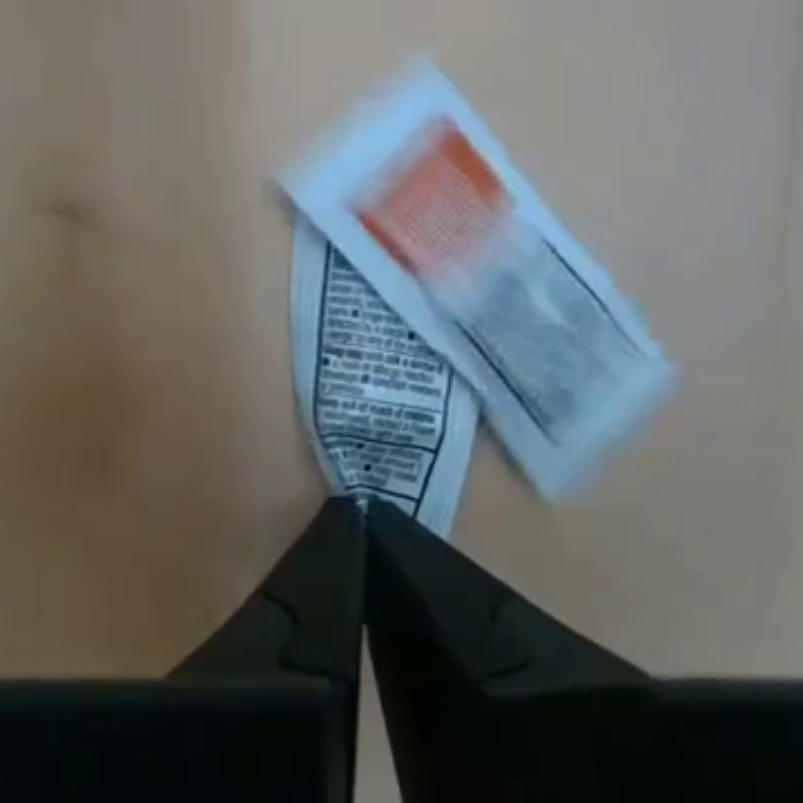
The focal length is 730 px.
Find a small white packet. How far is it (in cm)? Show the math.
Position in the image: (409, 186)
Endpoints: (350, 116), (622, 436)
Size in pixels = √((622 - 350)² + (436 - 116)²) = 420 px
Actual size ≈ 6.5 cm
Distance = focal length · actual size / size in pixels = 730 · 6.5 / 420 = 11.3 cm
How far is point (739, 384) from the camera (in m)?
0.117
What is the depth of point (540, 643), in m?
0.064
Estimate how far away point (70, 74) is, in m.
0.100
